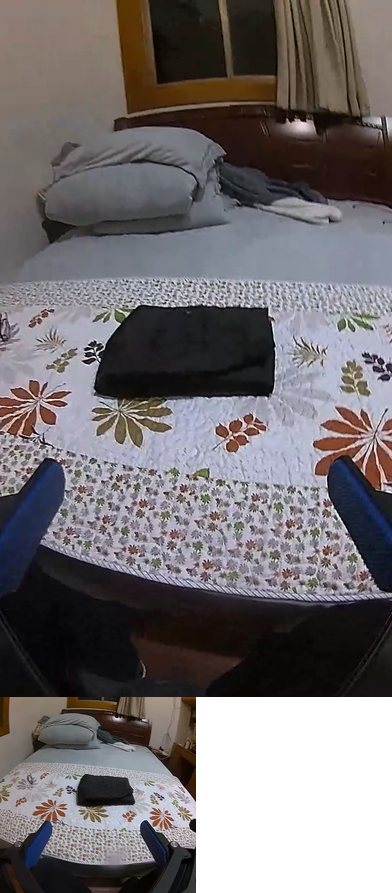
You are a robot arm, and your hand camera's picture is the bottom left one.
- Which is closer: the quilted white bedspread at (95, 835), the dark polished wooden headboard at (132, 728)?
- The quilted white bedspread
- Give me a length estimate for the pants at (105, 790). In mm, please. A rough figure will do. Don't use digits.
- Three hundred thirty-six millimetres
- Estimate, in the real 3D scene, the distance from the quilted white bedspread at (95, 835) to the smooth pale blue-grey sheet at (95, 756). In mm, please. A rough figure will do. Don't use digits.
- Nine hundred forty-nine millimetres
